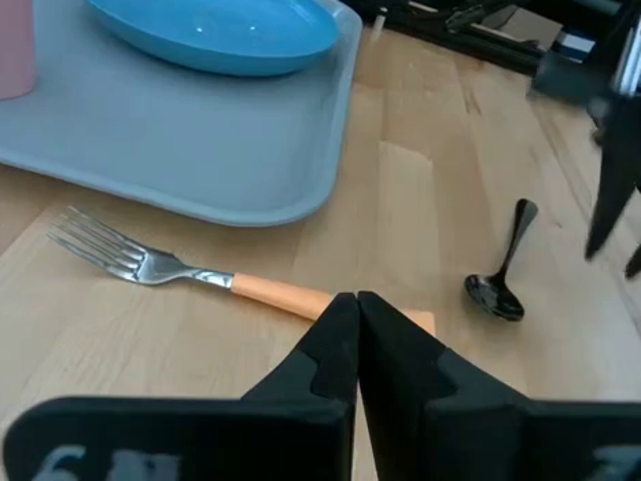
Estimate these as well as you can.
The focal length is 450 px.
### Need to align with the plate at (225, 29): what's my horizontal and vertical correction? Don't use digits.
Left by ninety-seven millimetres and up by one hundred one millimetres.

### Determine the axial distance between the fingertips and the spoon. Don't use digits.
One hundred fifty-three millimetres.

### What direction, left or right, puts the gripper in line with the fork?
Left.

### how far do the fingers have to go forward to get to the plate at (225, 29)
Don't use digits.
Three hundred ninety-seven millimetres.

